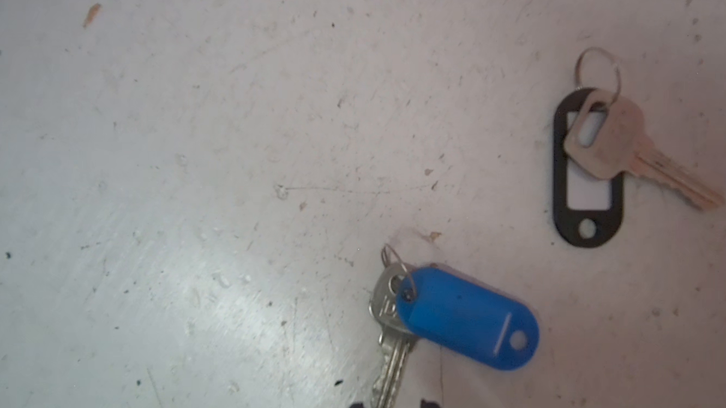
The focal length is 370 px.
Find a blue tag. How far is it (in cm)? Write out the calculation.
Position in the image: (459, 315)
Edge pixels: (399, 289), (536, 347)
Apparent size = √((536 - 399)² + (347 - 289)²) = 149 px
Physical size ≈ 4.9 cm
Depth = focal length × physical size / apparent size = 370 × 4.9 / 149 = 12.2 cm
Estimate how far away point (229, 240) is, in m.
0.131
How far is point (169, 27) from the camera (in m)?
0.134
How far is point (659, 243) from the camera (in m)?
0.120
